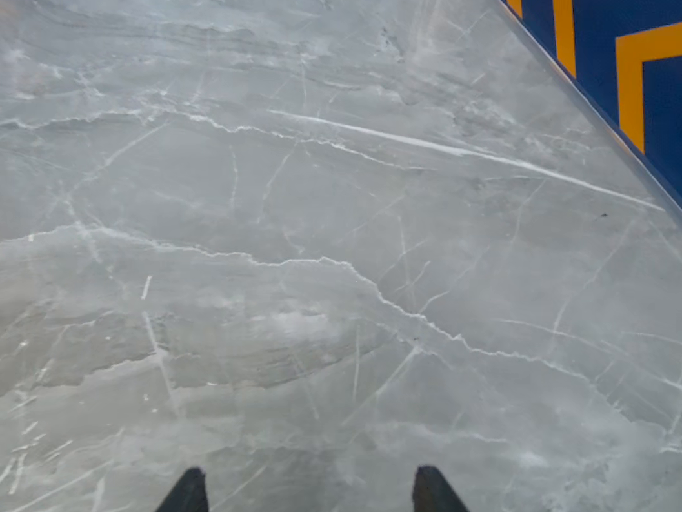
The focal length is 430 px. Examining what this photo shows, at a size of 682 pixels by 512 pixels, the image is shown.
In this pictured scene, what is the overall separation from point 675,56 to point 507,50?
0.095m

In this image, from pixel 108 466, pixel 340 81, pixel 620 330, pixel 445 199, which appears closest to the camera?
pixel 108 466

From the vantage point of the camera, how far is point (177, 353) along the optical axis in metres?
0.190

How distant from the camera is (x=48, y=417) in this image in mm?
174

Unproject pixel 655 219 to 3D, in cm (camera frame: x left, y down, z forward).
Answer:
(-16.7, -1.9, 24.4)

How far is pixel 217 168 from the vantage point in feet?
0.794

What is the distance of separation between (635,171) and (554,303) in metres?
0.105

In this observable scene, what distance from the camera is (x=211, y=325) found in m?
0.198

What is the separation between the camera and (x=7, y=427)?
170 mm

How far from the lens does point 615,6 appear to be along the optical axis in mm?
307

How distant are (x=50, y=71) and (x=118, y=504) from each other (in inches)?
10.07

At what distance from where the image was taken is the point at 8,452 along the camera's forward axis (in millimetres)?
166

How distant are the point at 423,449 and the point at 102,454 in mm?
128

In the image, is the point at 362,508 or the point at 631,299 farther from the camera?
the point at 631,299

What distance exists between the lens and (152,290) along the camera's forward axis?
20.4cm

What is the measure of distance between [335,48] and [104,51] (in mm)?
160

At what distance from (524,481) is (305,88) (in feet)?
0.753

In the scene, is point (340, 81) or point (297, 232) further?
point (340, 81)

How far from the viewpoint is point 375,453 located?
17.7cm

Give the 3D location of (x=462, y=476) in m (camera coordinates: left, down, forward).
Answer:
(-0.047, 0.080, 0.176)

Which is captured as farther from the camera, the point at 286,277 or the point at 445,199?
the point at 445,199

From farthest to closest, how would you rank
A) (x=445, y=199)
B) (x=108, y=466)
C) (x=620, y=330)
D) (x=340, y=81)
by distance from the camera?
(x=340, y=81)
(x=445, y=199)
(x=620, y=330)
(x=108, y=466)

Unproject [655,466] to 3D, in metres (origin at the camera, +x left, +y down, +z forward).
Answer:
(-0.123, 0.077, 0.183)
